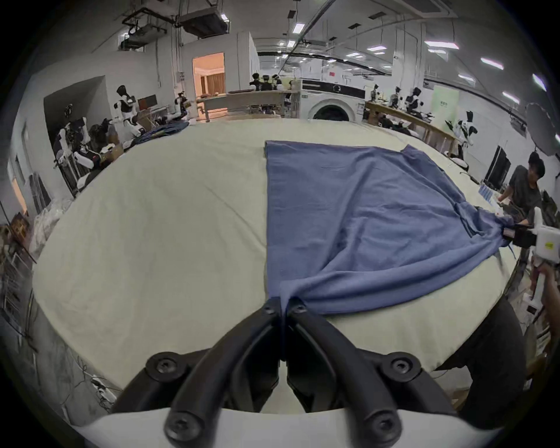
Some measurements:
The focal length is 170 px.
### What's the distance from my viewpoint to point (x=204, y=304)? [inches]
5.7 in.

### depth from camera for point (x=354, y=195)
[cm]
26.2 cm.

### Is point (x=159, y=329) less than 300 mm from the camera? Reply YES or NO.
YES.

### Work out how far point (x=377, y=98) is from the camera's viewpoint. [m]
4.237 m.

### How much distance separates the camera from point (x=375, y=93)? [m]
4.115 m.

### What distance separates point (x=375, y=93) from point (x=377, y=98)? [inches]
8.3 in.

